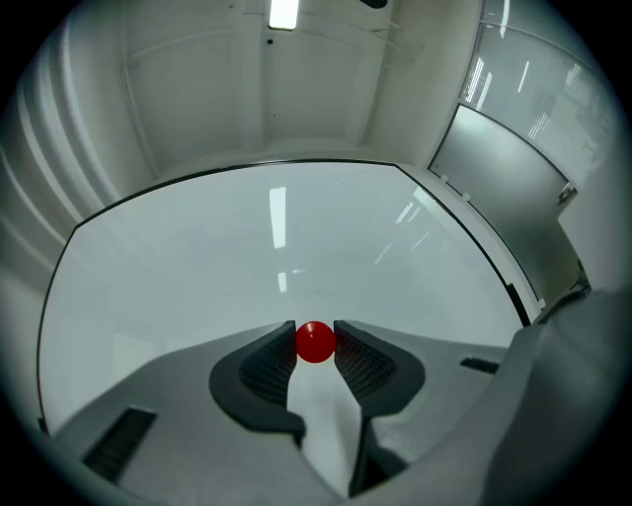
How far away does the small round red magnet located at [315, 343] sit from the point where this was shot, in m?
Approximately 0.10 m.
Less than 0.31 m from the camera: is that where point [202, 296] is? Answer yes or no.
Yes.
